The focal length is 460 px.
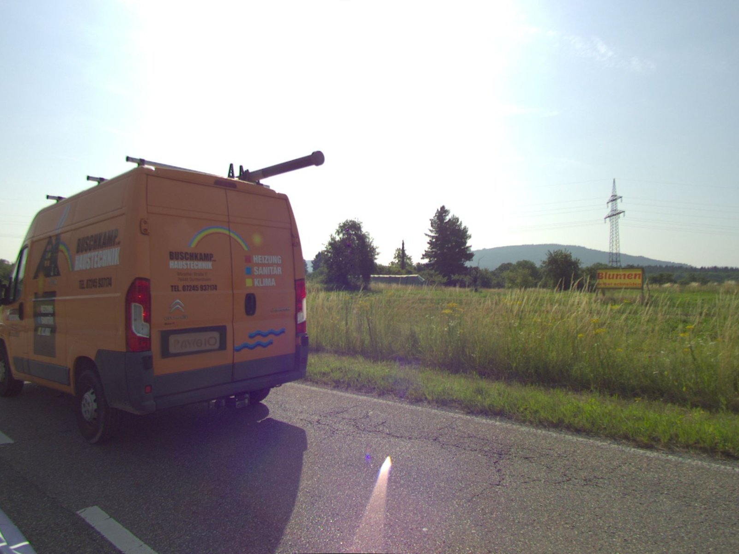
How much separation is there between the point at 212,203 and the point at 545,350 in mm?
5287

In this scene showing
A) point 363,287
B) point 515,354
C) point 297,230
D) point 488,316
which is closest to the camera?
point 297,230

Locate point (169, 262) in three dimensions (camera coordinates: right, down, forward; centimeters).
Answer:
(-147, -10, 330)

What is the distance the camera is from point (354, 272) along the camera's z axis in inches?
170

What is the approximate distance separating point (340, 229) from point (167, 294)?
1.62 meters

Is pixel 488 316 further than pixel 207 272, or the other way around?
pixel 488 316

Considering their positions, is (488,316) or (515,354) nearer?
(515,354)

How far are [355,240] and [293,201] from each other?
2.72 ft

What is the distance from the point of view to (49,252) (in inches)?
200

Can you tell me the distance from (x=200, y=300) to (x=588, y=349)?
5.73 meters

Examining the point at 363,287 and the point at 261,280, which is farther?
the point at 363,287

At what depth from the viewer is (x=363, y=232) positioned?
14.8 ft

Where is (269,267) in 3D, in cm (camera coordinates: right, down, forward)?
(-76, -7, 349)

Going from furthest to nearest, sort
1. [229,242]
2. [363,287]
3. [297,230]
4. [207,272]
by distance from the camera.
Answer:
[363,287]
[297,230]
[229,242]
[207,272]

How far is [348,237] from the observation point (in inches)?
168

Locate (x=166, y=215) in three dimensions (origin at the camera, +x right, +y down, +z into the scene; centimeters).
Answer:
(-153, -45, 338)

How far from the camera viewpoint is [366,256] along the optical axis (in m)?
4.49

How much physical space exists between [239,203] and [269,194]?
0.32 meters

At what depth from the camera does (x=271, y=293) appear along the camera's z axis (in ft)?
11.4

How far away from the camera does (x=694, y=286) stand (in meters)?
45.7

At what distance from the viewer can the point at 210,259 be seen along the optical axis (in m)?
3.07

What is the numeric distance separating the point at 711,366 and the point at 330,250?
5.14 meters

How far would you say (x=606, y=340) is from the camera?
631cm
